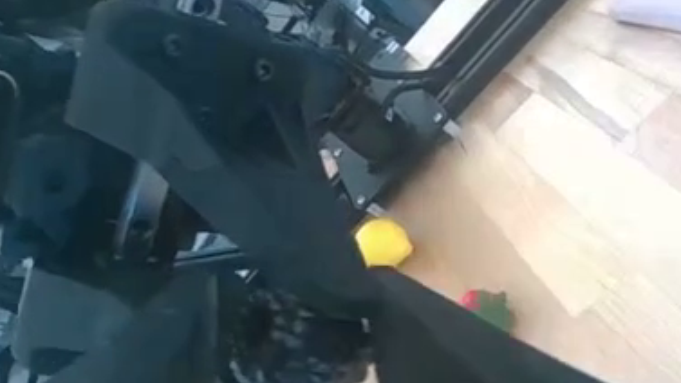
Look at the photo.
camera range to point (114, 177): 15cm
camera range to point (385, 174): 59cm
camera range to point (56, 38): 16cm
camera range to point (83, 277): 14cm
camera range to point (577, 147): 45cm
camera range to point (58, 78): 15cm
